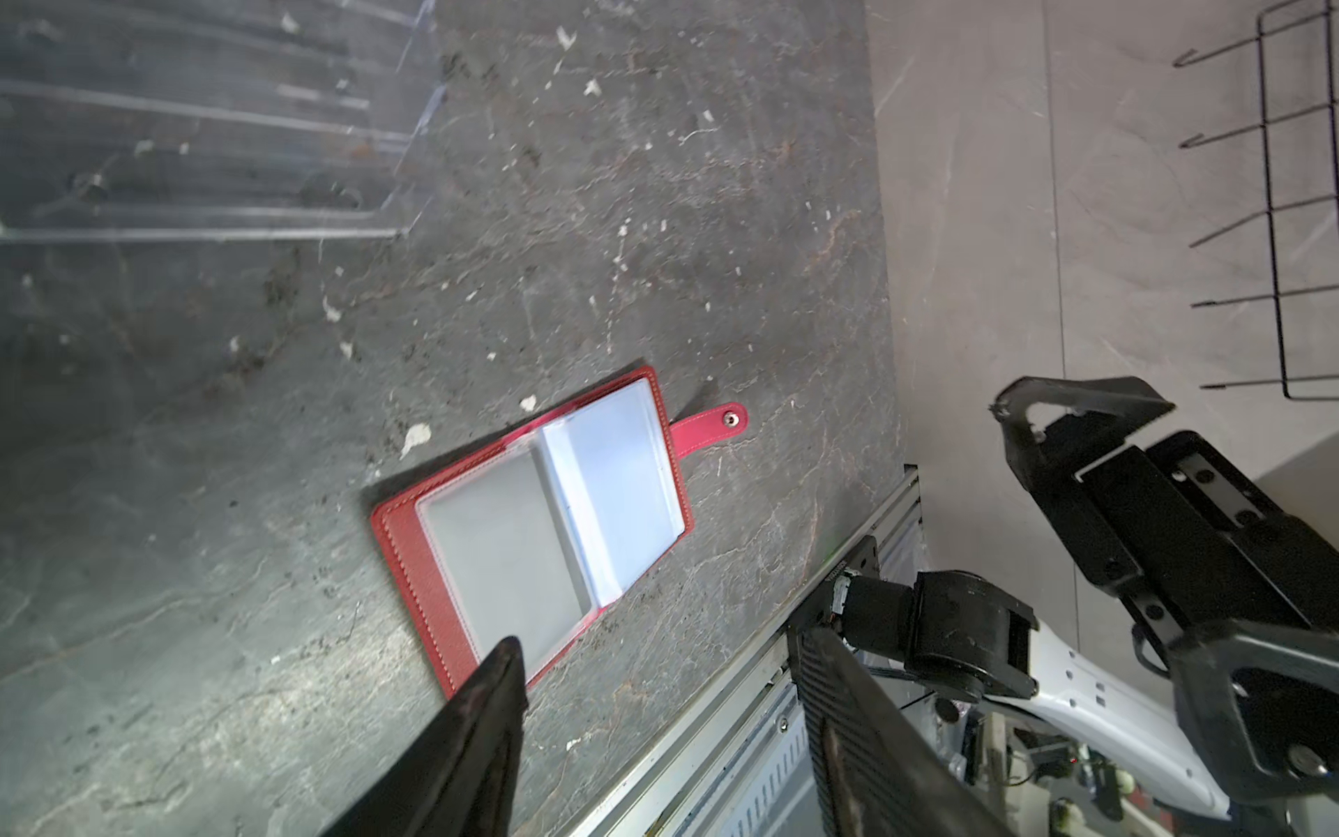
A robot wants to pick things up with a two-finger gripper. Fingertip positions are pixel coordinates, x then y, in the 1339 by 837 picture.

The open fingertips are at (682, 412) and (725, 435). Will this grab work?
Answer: No

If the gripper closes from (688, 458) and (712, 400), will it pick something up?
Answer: No

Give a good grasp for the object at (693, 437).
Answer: [[697, 379], [713, 469]]

